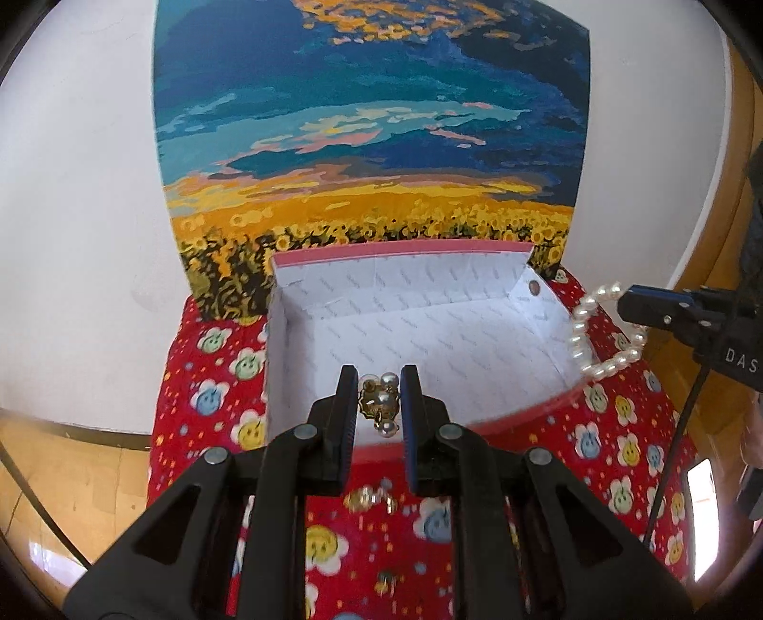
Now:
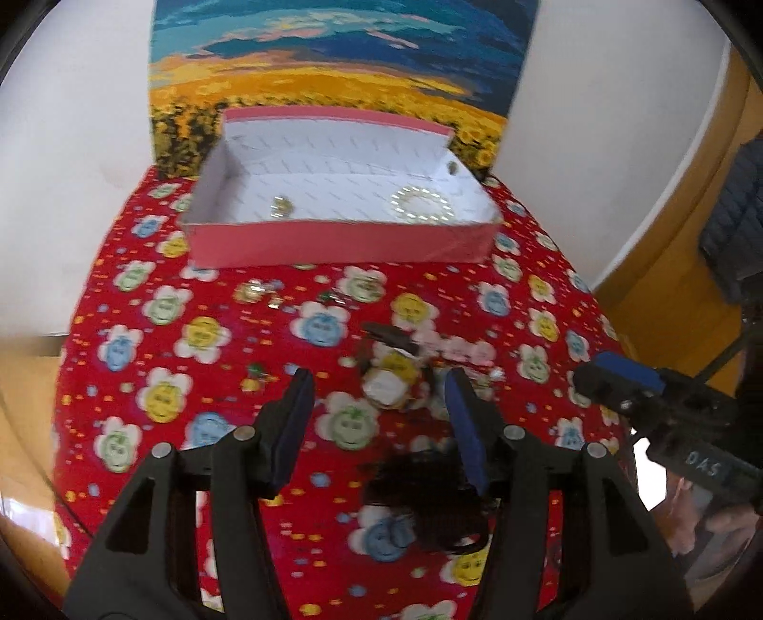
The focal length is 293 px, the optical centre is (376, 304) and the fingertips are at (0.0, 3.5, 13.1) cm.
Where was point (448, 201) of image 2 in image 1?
[533, 330]
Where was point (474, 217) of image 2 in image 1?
[563, 348]
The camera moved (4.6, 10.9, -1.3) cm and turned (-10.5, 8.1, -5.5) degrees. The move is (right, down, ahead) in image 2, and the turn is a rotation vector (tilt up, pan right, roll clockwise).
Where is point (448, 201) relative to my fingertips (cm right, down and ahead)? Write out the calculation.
Match in image 1: (533, 330)
Lens distortion: too large to triangulate
Depth by eye ≈ 32.4 cm
Right of the camera ≈ 8.4 cm
Down from the camera ≈ -12.2 cm
From the fingertips = (right, down, depth) − fingertips = (8.4, -12.2, 32.4) − (0.0, 3.5, 13.1) = (8.4, -15.7, 19.3) cm
Would closing now pinch that exact spot? no
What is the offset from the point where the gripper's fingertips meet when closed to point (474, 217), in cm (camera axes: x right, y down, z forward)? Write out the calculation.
Match in image 1: (563, 348)
Lens distortion: too large to triangulate
Depth by eye ≈ 30.5 cm
Right of the camera ≈ 10.9 cm
Down from the camera ≈ -9.7 cm
From the fingertips = (right, down, depth) − fingertips = (10.9, -9.7, 30.5) − (0.0, 3.5, 13.1) = (10.9, -13.2, 17.4) cm
Would closing now pinch that exact spot? no
